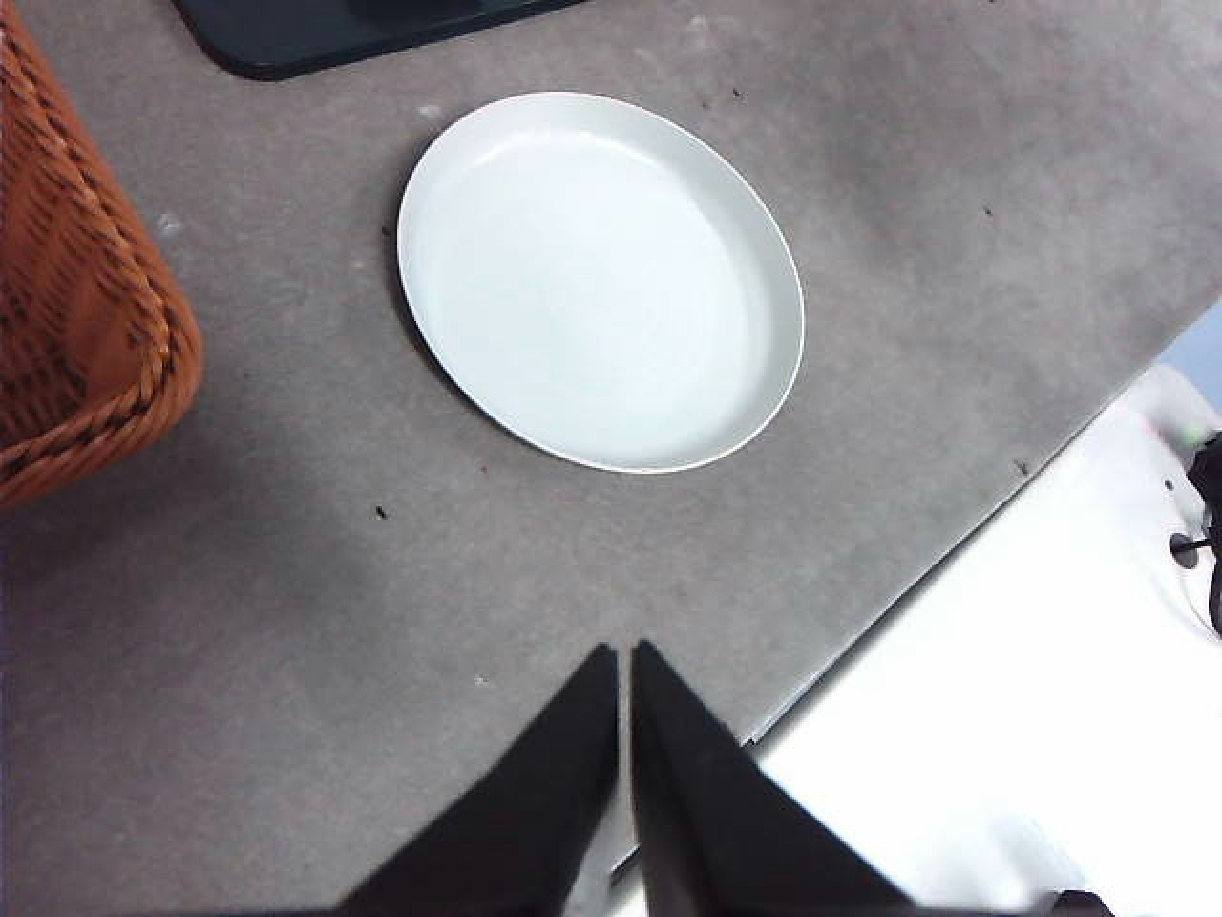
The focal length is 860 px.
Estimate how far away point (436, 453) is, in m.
0.339
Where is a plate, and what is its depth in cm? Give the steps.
Position in the image: (461, 172)
Endpoints: (420, 157), (779, 408)
Size in pixels = sqrt((779 - 420)^2 + (408 - 157)^2) = 438 px
True size: about 18.9 cm
Depth = focal length * true size / size in pixels = 860 * 18.9 / 438 = 37.1 cm
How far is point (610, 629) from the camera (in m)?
0.340
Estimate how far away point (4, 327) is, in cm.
29.3
